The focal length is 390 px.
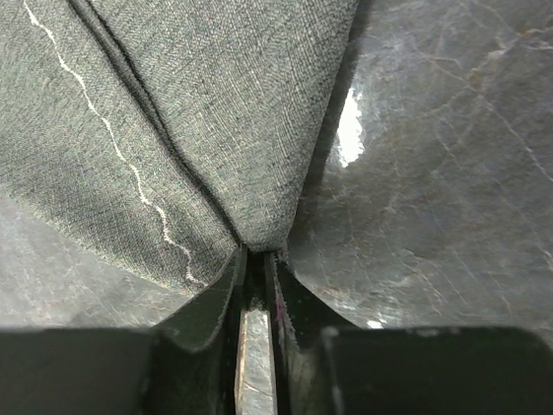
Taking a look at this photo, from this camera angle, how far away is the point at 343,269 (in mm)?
139

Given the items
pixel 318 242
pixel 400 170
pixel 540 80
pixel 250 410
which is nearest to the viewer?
pixel 540 80

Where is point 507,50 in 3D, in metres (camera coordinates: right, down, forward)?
(0.053, -0.036, 0.090)

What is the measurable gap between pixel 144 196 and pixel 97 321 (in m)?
0.15

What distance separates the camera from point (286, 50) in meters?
0.11

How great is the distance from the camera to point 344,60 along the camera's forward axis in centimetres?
10.9

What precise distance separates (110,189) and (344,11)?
12.0cm

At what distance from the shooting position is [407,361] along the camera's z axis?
0.04 meters

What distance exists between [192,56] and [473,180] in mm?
93

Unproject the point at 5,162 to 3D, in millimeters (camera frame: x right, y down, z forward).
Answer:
(-145, -24, 199)

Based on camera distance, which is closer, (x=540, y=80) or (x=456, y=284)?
(x=540, y=80)

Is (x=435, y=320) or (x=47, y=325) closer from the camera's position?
(x=435, y=320)

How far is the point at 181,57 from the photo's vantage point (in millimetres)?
127

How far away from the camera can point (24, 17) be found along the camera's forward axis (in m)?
0.16

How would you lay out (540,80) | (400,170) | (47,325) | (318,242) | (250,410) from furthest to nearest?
(47,325), (250,410), (318,242), (400,170), (540,80)

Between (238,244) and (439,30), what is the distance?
0.09 meters

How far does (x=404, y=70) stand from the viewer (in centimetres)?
10.3

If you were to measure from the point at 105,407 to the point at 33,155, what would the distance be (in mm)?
190

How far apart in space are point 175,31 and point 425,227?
101 millimetres

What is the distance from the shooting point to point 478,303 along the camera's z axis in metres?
0.12

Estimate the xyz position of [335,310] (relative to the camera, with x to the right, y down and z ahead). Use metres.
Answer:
(0.013, 0.023, 0.089)

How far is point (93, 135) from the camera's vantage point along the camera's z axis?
16.1 centimetres

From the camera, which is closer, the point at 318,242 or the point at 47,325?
the point at 318,242
